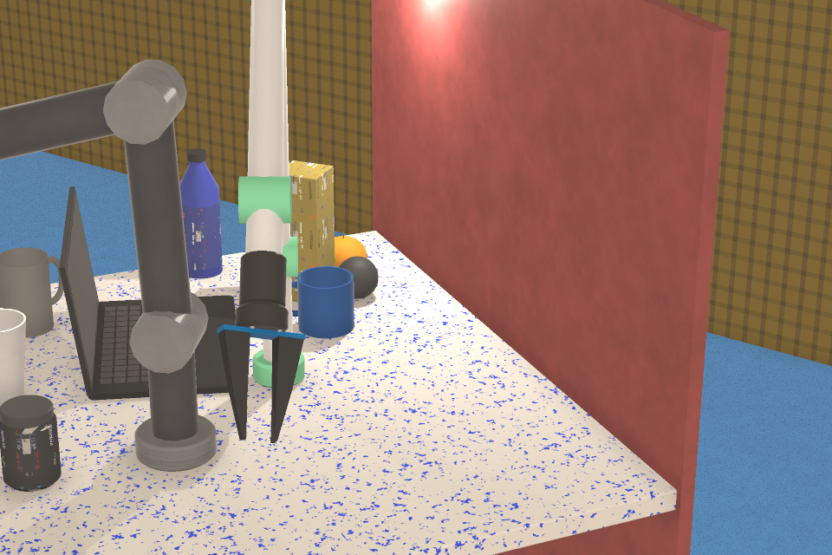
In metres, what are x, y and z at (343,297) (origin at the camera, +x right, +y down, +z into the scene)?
(-0.107, 0.029, 2.644)

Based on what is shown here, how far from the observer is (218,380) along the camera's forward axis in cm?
250.4

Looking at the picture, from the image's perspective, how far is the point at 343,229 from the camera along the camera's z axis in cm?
544.0

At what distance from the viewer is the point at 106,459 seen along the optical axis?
7.609ft

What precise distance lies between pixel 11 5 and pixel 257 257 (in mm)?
4186

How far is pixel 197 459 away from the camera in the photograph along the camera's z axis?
2.29 metres

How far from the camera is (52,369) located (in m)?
2.56

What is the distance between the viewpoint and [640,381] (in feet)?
7.52

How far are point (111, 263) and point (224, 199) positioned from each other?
1.926 ft

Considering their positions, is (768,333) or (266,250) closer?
(266,250)

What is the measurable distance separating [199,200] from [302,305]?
284mm

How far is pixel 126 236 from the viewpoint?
5.42 m

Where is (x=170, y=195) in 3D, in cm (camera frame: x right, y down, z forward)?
(-29.9, -10.0, 217.0)

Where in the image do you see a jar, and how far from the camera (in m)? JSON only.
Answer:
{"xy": [29, 443], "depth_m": 2.209}

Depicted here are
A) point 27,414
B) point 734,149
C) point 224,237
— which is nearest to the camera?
point 27,414

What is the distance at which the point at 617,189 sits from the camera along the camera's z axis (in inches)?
89.23

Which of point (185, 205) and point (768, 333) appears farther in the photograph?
point (768, 333)

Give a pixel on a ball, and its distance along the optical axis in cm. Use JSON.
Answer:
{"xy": [361, 276], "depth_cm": 275.4}

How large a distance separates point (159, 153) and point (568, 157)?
0.56m
